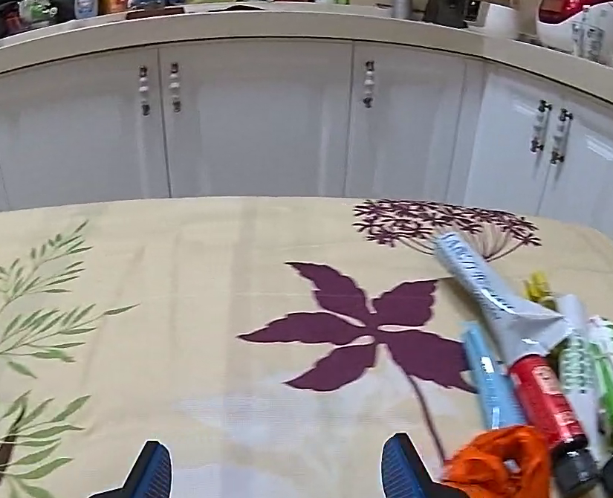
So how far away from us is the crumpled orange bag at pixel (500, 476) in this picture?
13.0 cm

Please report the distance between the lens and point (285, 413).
18.9 cm

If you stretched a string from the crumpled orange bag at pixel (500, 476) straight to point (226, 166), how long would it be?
102.1 cm

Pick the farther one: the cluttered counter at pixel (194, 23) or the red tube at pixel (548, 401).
the cluttered counter

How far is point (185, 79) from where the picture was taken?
95.6 cm

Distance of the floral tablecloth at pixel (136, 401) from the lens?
18.9 cm

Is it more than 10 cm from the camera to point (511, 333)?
yep

